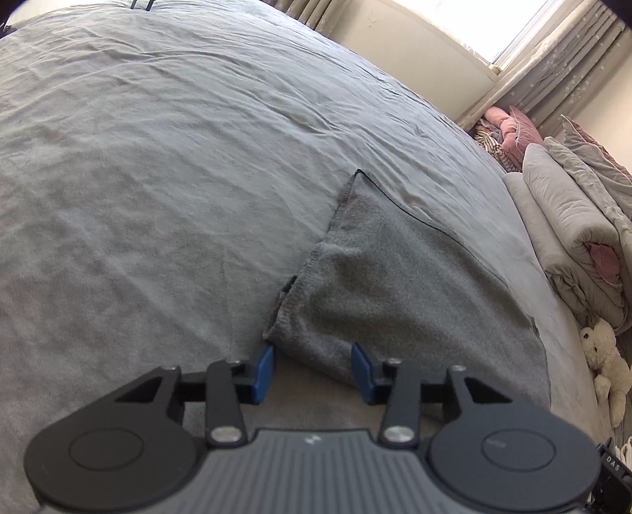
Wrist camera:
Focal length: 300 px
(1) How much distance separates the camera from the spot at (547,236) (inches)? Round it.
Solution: About 24 inches.
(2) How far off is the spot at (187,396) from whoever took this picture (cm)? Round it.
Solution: About 9 centimeters.
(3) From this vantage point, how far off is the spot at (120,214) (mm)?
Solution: About 155 millimeters.
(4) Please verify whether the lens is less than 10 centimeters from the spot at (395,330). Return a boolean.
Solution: False
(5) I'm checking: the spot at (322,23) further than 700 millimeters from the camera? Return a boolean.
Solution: True
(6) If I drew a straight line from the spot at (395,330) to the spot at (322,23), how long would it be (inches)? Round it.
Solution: About 92 inches.
